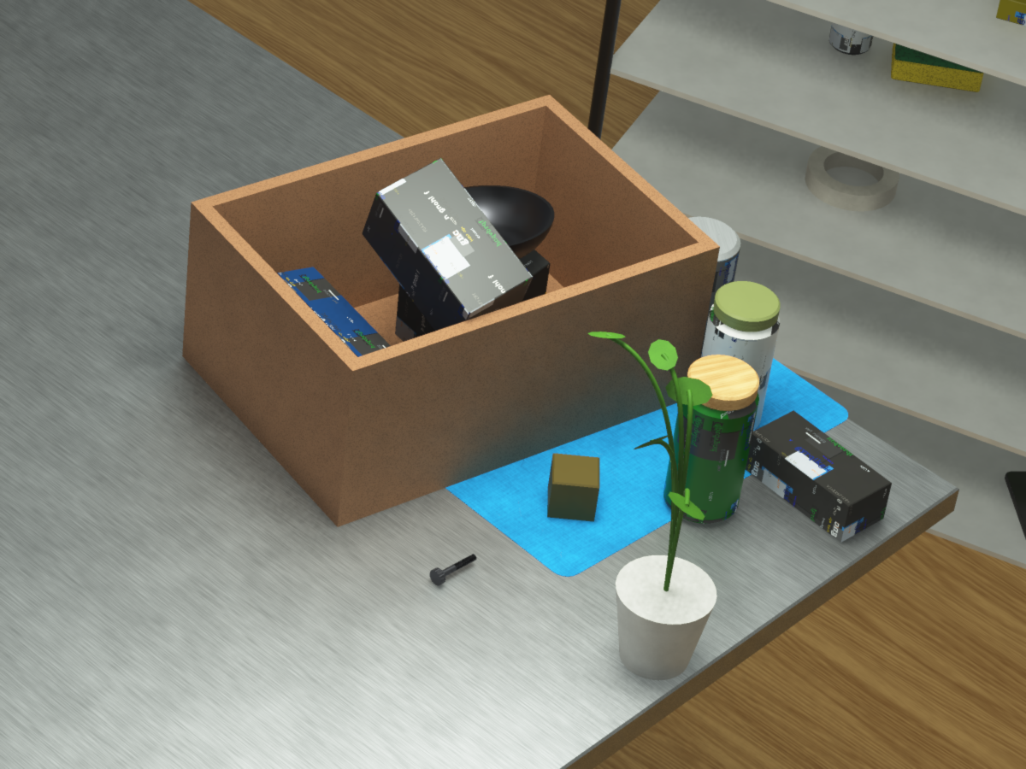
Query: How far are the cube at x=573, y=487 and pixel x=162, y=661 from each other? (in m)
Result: 0.39 m
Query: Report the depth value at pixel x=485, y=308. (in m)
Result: 2.78 m
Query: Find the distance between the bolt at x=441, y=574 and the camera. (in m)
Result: 2.76 m
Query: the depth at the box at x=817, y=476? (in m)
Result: 2.86 m
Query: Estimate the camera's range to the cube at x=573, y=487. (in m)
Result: 2.82 m
